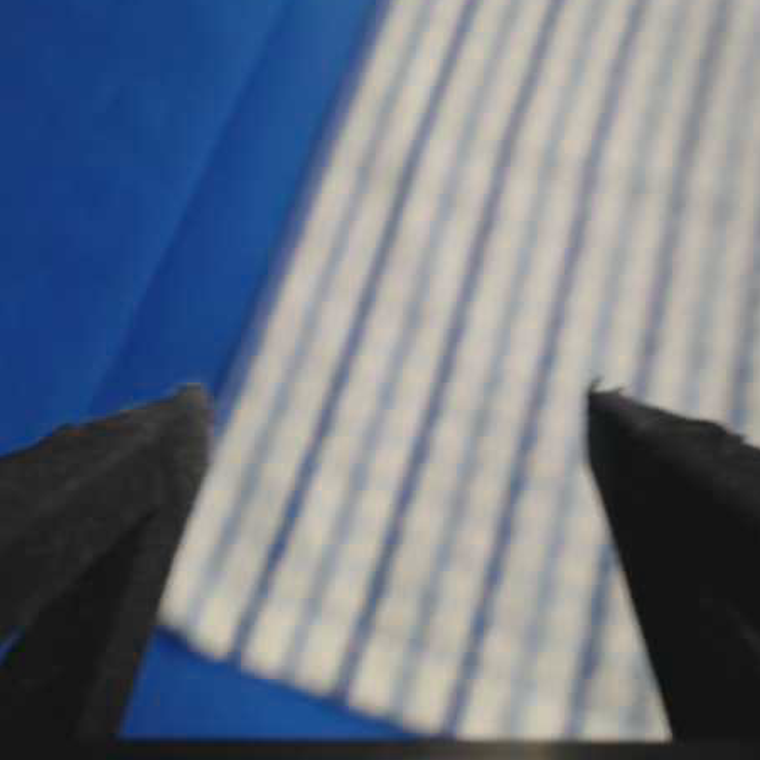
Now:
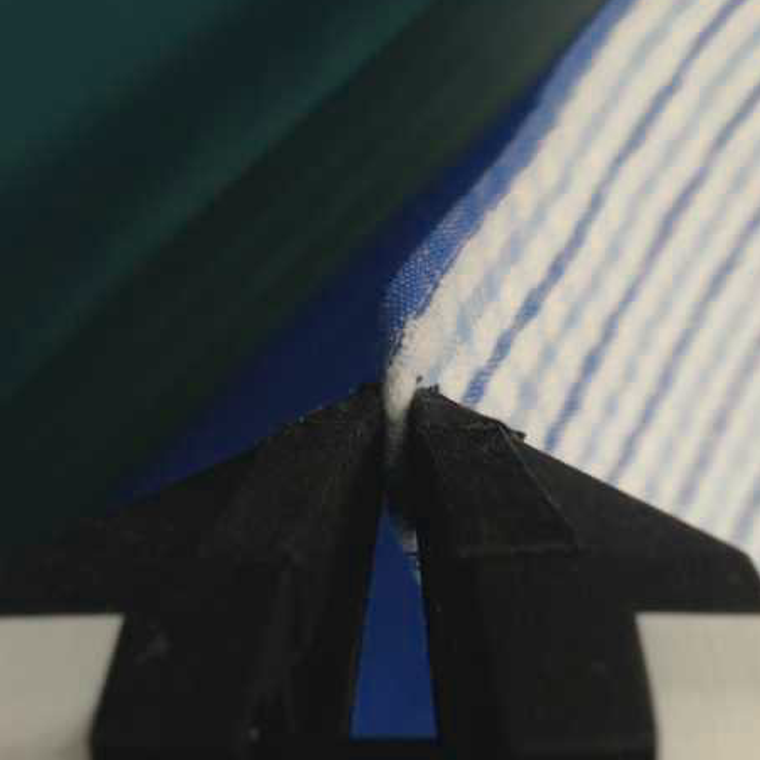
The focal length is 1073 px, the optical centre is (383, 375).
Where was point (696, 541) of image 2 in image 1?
on the gripper
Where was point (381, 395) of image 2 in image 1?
on the gripper
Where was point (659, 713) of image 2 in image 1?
on the gripper
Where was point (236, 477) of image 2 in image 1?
on the gripper
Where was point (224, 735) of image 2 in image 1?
on the gripper
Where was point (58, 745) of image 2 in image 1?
moved
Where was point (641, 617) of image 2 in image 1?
on the gripper
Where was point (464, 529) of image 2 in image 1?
on the gripper
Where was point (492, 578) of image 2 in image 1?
on the gripper
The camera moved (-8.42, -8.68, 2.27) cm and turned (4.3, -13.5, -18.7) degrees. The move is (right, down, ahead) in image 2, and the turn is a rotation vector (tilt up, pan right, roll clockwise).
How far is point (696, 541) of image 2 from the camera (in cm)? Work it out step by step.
In image 1: it moves with the camera, so can't triangulate
Depth ≈ 9.7 cm
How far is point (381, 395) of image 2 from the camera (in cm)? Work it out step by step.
In image 1: it moves with the camera, so can't triangulate
Depth ≈ 15.5 cm
